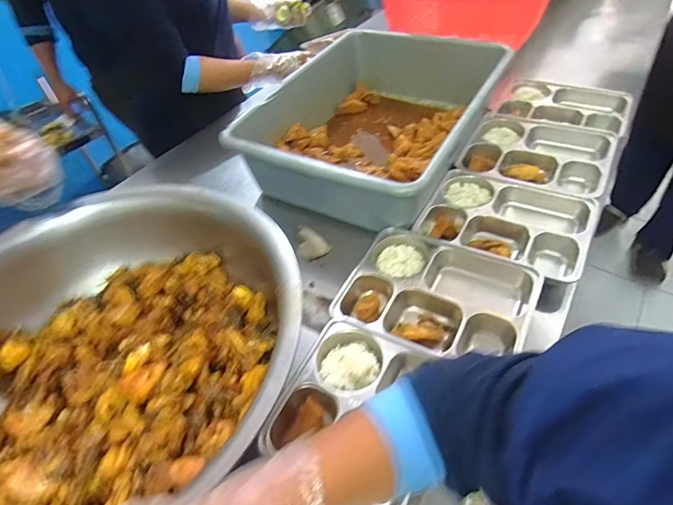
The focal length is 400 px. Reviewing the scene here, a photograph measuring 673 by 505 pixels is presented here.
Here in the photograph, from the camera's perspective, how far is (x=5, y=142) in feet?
1.73

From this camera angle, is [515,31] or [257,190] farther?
[515,31]

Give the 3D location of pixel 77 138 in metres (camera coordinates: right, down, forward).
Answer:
(-1.267, -0.559, 1.956)

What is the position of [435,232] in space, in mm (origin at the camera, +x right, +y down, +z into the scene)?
(195, -39, 784)

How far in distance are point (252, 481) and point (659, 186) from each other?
2.69 meters

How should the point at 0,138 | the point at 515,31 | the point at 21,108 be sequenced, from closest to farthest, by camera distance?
the point at 0,138, the point at 515,31, the point at 21,108

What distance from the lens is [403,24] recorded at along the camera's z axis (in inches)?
50.98

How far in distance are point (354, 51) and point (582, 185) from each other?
0.74 meters

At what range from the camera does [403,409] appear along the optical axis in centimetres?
31.6

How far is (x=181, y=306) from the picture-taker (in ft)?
2.39

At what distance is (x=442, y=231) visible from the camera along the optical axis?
78.4 centimetres

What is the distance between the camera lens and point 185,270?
0.76 m

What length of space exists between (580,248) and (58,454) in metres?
0.86

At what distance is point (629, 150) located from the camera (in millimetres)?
2148

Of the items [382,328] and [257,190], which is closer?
[382,328]

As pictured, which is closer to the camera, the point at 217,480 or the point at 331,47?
the point at 217,480

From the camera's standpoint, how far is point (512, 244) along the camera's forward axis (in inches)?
30.76

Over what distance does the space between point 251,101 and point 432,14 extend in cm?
82.9

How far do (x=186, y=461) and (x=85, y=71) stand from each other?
1.91m

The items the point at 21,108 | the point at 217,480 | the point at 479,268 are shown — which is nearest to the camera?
the point at 217,480

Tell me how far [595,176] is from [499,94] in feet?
1.30

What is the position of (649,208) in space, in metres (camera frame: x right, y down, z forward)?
(1.810, -0.253, 2.310)

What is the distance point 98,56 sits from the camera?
1.78 m
